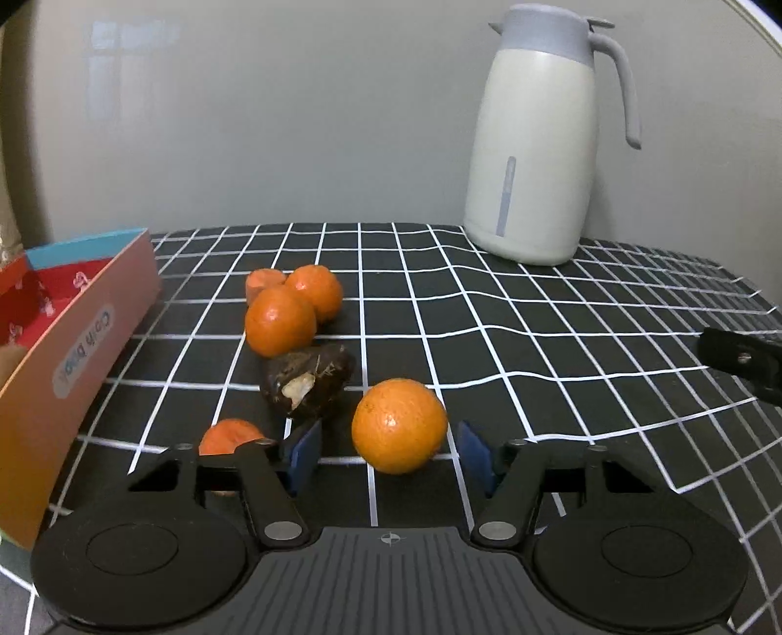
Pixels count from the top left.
The orange at pixel <400, 422> has a width of 3.8 centimeters.
Relative to the camera, the orange at pixel <400, 422> sits at a depth of 13.6 centimeters.
